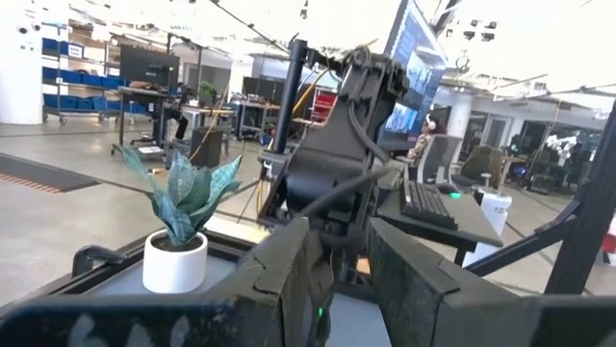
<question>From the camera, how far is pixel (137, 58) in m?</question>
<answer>I'd say 4.10 metres.</answer>
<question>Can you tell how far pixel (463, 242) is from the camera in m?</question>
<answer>Approximately 0.88 metres.</answer>
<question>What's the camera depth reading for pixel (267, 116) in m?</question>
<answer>I'd say 5.63 metres.</answer>
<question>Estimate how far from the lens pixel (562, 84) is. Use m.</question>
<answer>It's 4.62 metres away.</answer>
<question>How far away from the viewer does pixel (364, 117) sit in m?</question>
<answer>Roughly 0.33 metres.</answer>
